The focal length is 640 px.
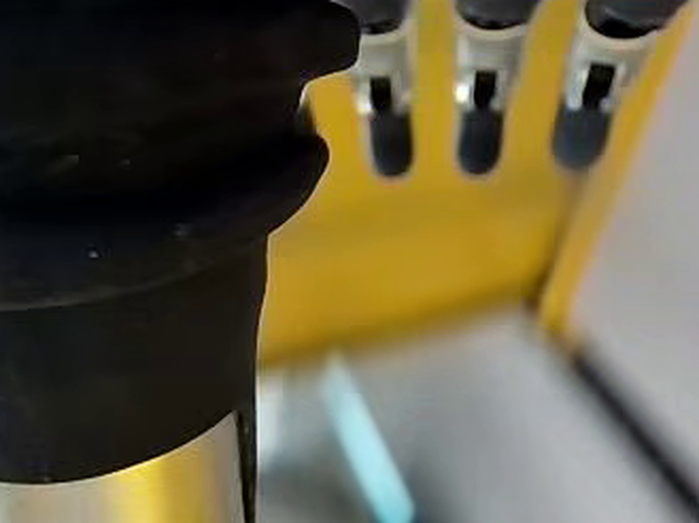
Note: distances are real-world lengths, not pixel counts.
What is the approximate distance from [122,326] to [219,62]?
2.5cm

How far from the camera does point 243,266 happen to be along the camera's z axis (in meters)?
0.065

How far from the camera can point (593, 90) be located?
5.27 inches

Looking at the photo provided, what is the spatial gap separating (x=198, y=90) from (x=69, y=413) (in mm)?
32

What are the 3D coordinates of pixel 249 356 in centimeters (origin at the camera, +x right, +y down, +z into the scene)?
(-1.0, 1.0, 7.0)

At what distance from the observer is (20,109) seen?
0.148 feet

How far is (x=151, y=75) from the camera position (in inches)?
1.89

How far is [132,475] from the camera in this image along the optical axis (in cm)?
6.7

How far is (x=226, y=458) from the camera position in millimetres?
73

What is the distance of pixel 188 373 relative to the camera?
0.065 metres

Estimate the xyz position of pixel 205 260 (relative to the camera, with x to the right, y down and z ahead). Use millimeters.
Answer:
(-12, 0, 58)

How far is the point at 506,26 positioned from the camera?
0.119 m

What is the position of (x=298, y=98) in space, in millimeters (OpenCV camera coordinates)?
(-5, -16, 62)

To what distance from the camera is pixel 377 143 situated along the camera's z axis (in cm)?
16.9
